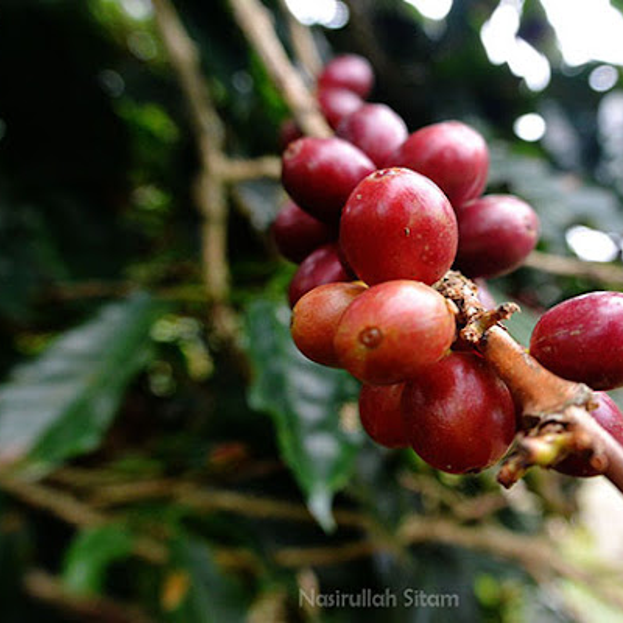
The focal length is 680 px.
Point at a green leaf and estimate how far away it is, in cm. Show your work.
Pixel: (301, 407)
Opposite edges: (260, 301), (332, 528)
Apparent size = sqrt((332 - 260)^2 + (528 - 301)^2) = 238 px
Physical size: about 5.2 cm
Depth = focal length * physical size / apparent size = 680 * 5.2 / 238 = 14.9 cm
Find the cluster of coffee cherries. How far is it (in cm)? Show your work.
Pixel: (391, 271)
Opposite edges: (292, 128), (587, 474)
Apparent size = sqrt((587 - 292)^2 + (474 - 128)^2) = 455 px
Physical size: about 5.5 cm
Depth = focal length * physical size / apparent size = 680 * 5.5 / 455 = 8.2 cm
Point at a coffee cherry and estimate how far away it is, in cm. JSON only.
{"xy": [598, 338], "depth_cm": 7.7}
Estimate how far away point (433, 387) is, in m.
0.079
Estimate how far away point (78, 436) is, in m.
0.172
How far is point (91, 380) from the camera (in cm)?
18.8
